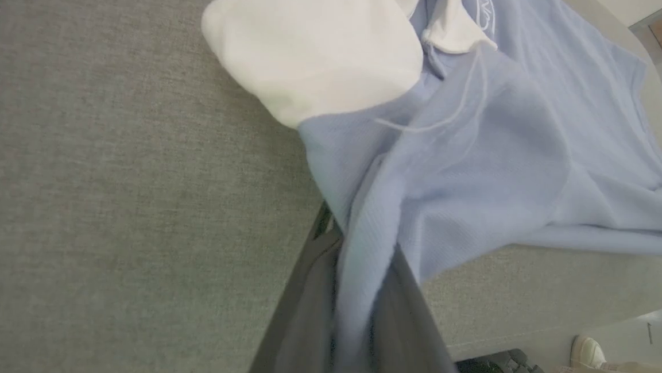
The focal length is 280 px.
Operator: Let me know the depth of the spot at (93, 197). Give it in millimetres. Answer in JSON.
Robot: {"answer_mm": 118}
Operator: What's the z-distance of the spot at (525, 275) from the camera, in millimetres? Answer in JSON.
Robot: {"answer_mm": 231}
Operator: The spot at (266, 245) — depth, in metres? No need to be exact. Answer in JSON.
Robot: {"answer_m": 0.14}
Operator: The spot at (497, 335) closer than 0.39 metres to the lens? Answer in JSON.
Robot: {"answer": true}
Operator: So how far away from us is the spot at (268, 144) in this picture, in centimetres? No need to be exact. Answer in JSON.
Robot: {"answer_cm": 15}
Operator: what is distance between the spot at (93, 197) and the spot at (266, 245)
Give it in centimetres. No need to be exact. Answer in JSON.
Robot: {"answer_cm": 8}
